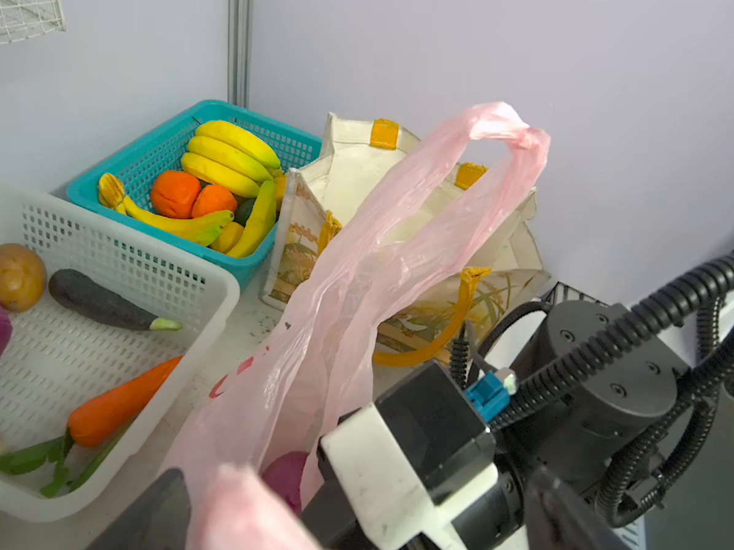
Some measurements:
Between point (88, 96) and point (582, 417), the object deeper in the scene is point (88, 96).
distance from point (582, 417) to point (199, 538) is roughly 5.9 in
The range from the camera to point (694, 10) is 20.3 in.
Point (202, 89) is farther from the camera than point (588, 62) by 6.7 in.
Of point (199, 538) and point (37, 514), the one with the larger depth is point (37, 514).
